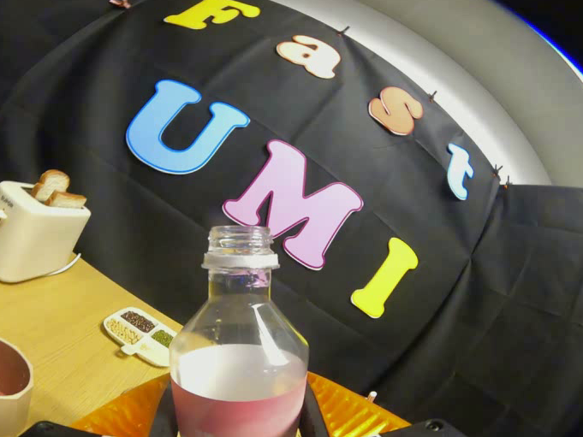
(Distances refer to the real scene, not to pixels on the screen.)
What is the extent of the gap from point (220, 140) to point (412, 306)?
2.821 ft

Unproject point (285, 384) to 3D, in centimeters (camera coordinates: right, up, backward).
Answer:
(0.0, -7.1, -8.9)

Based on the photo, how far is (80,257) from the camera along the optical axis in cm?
63.1

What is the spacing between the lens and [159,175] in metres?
0.71

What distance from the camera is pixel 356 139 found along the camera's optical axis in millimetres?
869

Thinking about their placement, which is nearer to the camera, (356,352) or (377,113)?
(356,352)

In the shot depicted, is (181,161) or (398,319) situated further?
(398,319)

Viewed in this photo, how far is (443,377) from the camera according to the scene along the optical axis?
0.69 metres

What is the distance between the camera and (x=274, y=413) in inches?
3.26

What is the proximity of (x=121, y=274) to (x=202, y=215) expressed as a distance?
0.986ft

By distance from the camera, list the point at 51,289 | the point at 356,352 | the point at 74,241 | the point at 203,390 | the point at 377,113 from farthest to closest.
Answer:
1. the point at 377,113
2. the point at 356,352
3. the point at 74,241
4. the point at 51,289
5. the point at 203,390

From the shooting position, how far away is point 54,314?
312mm

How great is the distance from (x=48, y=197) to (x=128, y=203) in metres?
0.32

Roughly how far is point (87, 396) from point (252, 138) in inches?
30.80

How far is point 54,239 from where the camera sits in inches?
14.85

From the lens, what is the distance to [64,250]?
1.423 ft

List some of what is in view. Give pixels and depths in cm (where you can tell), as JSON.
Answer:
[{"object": "clear plastic bottle", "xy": [239, 384]}, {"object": "cream toaster", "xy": [28, 232], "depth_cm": 29.5}]

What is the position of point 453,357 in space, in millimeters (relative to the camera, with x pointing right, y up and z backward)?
(580, -497, -722)
